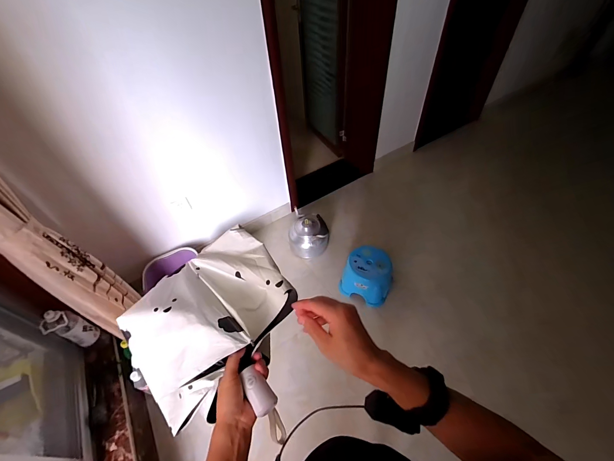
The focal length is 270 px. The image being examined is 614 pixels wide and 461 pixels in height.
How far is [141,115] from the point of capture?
1.311 meters

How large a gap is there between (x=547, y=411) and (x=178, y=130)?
219.1 cm

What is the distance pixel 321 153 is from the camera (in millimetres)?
2651

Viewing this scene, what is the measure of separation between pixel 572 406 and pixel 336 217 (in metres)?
1.469

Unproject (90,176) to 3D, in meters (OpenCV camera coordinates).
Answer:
(-1.040, -0.259, 1.309)

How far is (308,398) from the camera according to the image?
4.097 feet

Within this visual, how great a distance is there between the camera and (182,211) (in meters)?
1.530

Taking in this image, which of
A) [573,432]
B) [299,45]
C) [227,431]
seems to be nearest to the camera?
[227,431]

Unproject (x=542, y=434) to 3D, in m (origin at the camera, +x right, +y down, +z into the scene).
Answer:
(1.079, 0.935, 1.246)

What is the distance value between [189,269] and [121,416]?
1032mm

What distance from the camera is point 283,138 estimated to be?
5.386 feet

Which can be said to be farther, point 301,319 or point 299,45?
point 299,45

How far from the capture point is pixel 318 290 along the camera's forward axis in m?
1.598

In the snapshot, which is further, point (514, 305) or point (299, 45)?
point (299, 45)

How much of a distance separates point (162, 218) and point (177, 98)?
63.5 centimetres

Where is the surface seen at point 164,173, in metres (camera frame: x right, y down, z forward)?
(-0.759, -0.301, 1.450)

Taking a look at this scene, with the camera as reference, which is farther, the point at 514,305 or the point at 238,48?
the point at 514,305

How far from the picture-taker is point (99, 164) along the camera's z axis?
1.310m

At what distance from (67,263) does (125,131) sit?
693mm

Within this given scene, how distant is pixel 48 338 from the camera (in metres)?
1.088

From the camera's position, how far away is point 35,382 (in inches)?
45.92

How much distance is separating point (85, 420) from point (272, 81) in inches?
64.01

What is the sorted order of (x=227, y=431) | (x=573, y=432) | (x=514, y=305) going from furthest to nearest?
(x=514, y=305) → (x=573, y=432) → (x=227, y=431)
